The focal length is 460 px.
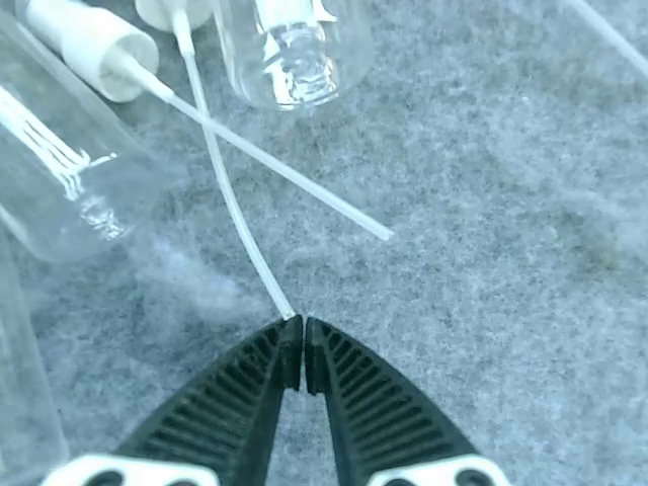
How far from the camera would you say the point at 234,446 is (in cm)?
8.3

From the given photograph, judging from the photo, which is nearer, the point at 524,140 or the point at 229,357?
the point at 229,357

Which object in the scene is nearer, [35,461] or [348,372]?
[348,372]

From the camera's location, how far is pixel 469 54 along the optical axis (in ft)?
0.497

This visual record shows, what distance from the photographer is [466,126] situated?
0.148 m

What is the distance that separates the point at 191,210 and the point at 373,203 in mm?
58

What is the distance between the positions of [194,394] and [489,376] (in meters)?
0.086

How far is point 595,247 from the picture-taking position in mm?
141

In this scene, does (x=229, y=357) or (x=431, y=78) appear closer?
(x=229, y=357)

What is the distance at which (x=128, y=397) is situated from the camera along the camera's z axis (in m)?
0.138

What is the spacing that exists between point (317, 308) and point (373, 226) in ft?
0.102

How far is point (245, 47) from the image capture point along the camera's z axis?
150 millimetres

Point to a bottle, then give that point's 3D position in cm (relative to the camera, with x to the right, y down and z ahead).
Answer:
(295, 46), at (-1.3, -6.4, 14.8)

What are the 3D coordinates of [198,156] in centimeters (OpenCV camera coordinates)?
(-4.4, -2.8, 14.8)

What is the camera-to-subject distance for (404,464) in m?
0.080

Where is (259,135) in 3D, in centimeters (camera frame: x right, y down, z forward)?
(-2.5, -3.5, 14.8)

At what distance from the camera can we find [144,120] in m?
0.150

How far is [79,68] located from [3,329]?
0.083 metres
